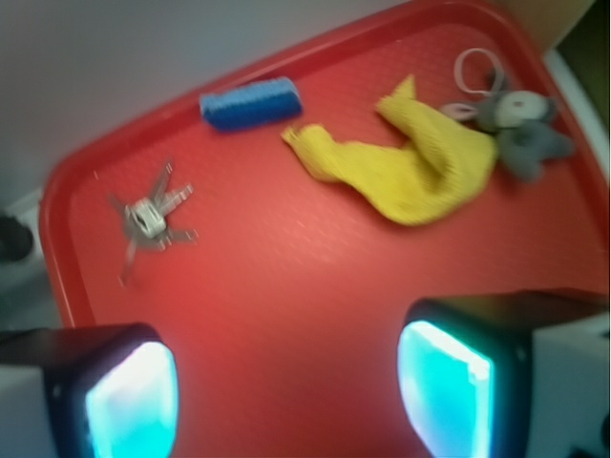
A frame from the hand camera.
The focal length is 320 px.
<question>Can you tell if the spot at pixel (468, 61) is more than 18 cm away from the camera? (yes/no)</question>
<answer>yes</answer>
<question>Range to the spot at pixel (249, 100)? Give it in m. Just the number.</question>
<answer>0.217</answer>
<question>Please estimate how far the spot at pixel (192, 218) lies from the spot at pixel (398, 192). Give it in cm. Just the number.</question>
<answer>15.1</answer>
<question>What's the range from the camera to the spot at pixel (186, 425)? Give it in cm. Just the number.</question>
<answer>22.4</answer>
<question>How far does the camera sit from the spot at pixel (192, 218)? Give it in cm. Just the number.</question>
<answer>24.1</answer>
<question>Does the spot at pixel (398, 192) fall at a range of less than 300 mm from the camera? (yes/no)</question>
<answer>yes</answer>
